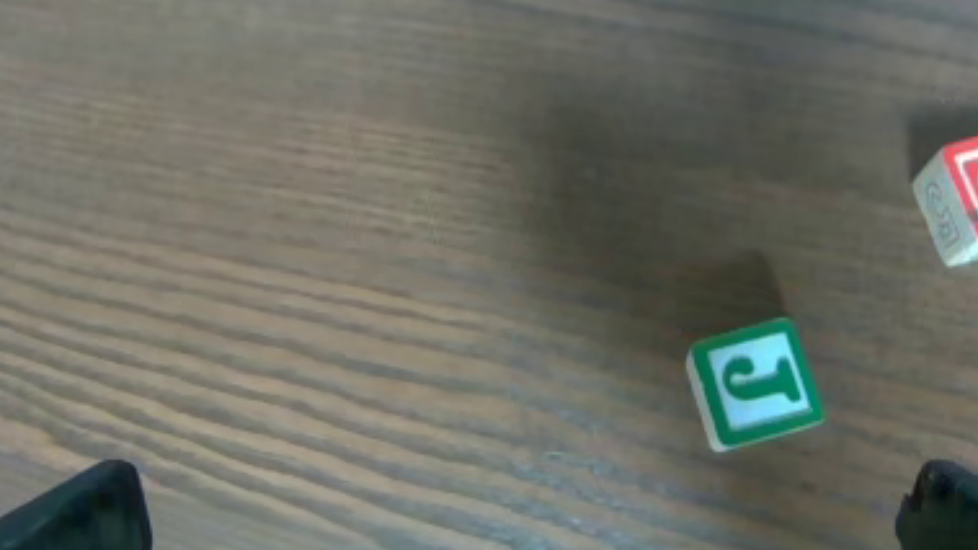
Tell me if the green block at pixel [749, 365] would slide into a 15 millimeters opening without touching the sides. Reply YES or NO. NO
